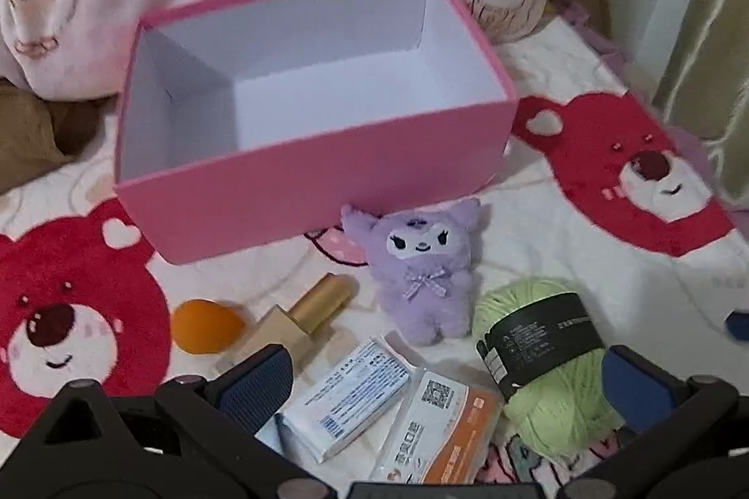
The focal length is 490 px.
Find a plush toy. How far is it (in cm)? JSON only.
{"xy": [418, 255], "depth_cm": 34.5}
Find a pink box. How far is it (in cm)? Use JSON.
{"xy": [275, 107], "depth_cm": 44.2}
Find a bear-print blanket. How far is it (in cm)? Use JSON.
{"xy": [42, 287], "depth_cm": 32.5}
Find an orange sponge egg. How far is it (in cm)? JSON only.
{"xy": [202, 326], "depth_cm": 31.2}
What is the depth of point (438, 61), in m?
0.452
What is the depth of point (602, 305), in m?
0.371
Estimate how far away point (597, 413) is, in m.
0.265
